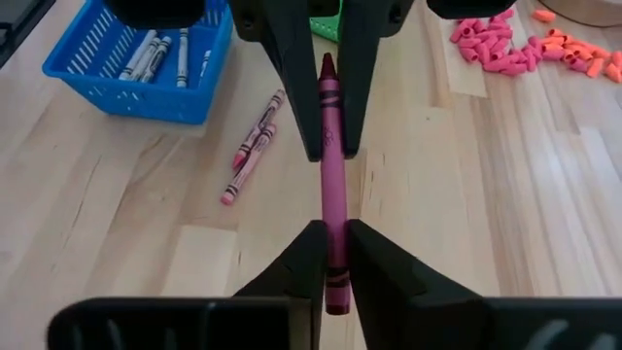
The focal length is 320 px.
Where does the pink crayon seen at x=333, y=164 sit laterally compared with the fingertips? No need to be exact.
Left 2 millimeters.
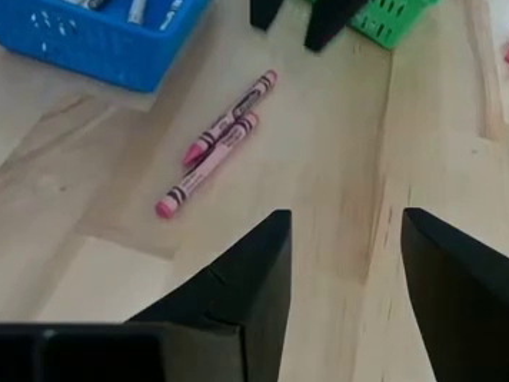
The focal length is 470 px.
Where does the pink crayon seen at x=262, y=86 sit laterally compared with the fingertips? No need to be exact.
Left 41 millimeters.
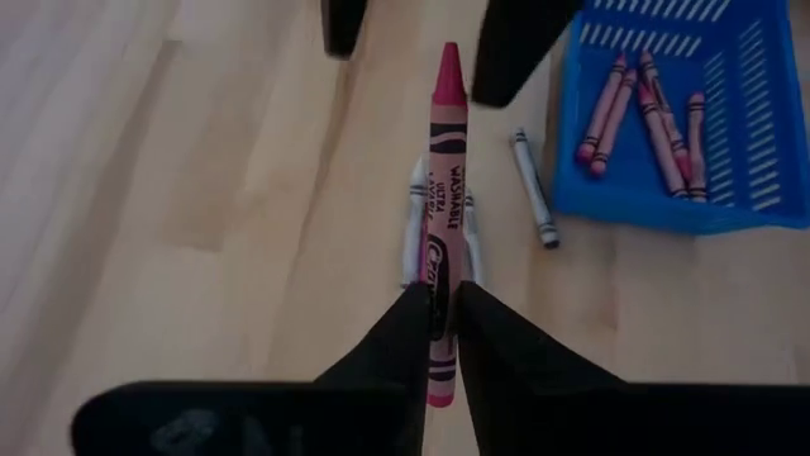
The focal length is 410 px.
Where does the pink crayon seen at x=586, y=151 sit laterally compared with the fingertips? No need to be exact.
Right 98 millimeters.
